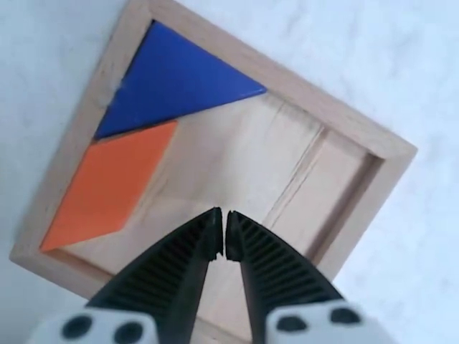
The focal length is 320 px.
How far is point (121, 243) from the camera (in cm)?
14.3
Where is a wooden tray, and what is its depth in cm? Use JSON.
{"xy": [287, 157], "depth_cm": 13.8}
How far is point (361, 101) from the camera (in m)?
0.131
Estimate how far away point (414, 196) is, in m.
0.141
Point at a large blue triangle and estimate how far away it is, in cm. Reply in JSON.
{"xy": [173, 80], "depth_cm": 12.7}
